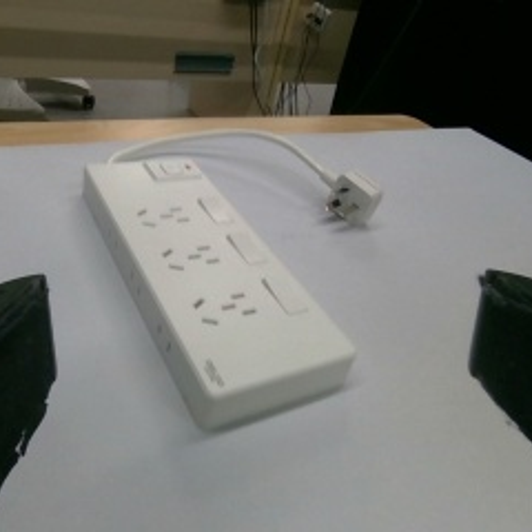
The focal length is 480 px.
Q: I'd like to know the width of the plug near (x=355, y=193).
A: ~3.8 centimetres.
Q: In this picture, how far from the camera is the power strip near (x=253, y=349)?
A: ~23.1 centimetres.
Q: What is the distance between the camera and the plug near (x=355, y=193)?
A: ~37.6 centimetres.
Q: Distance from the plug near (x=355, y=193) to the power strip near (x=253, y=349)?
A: ~19.7 centimetres.
